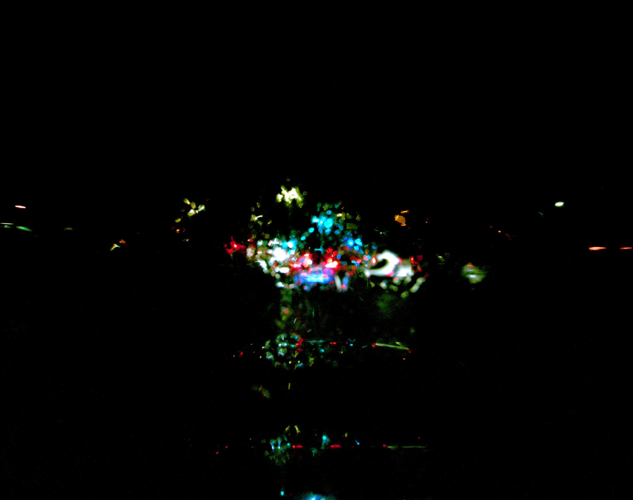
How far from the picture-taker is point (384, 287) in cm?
889

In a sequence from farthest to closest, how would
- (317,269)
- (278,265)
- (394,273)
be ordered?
(278,265), (394,273), (317,269)

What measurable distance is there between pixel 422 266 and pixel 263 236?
19.5 ft

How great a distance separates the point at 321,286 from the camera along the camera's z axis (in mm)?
7953

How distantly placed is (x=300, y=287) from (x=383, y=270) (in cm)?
321

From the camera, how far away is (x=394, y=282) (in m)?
8.88

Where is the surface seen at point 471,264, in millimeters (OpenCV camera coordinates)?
(5257, 538, 8290)

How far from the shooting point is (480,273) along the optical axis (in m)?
8.28

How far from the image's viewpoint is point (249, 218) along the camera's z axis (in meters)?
6.63

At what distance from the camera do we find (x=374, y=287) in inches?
352

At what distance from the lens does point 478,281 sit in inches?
325

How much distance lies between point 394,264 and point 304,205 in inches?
2658

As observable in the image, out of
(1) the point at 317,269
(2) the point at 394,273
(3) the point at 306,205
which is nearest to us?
(1) the point at 317,269

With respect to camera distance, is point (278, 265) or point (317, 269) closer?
point (317, 269)

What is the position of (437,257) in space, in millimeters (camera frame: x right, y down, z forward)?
(4329, 340, 8783)

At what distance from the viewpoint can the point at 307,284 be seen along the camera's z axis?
7963 millimetres

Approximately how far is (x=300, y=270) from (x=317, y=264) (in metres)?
0.62

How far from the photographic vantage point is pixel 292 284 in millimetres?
8047

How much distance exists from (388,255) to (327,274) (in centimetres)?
259

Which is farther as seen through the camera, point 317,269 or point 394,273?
point 394,273

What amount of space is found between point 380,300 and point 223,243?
5.67 metres

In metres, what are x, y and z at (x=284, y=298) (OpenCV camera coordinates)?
(-1.15, 1.56, 7.56)
